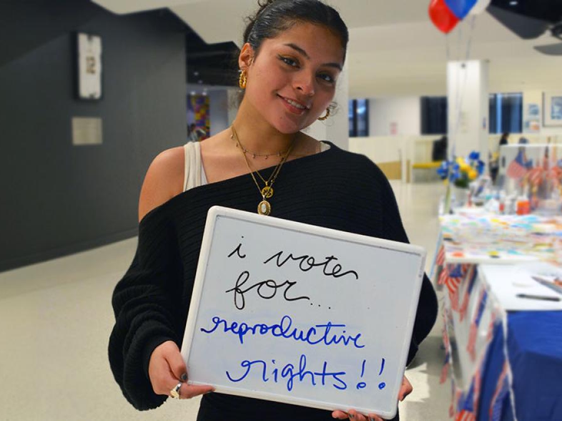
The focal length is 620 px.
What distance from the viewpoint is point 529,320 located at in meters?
1.37

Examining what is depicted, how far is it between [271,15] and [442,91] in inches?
95.1

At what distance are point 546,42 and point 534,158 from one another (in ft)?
4.49

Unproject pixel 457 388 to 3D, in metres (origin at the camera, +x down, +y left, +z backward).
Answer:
(0.60, -0.59, -2.06)

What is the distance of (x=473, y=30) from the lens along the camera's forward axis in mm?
4863

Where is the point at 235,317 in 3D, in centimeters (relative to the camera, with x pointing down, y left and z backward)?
(11, 5, -62)

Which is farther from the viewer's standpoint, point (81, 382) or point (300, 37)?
point (81, 382)

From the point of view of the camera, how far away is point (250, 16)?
0.74 m

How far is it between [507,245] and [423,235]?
50.5 inches

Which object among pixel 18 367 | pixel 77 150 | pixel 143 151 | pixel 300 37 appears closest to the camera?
pixel 300 37

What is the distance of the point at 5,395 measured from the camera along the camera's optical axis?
2.41 m

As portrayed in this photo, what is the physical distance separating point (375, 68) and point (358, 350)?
23.6 inches

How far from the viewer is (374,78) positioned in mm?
1155

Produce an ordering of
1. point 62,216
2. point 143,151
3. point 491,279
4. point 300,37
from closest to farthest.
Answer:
point 300,37, point 143,151, point 62,216, point 491,279

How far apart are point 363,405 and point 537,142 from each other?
3088mm

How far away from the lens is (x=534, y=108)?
312cm

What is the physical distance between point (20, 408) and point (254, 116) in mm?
1988

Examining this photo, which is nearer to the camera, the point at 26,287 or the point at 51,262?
the point at 51,262

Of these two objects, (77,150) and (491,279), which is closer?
(77,150)

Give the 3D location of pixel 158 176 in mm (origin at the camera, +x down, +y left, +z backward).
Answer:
(-40, 142, -723)

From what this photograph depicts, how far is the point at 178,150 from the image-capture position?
734mm

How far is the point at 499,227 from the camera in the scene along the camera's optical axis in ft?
9.16

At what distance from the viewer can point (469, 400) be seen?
164 centimetres
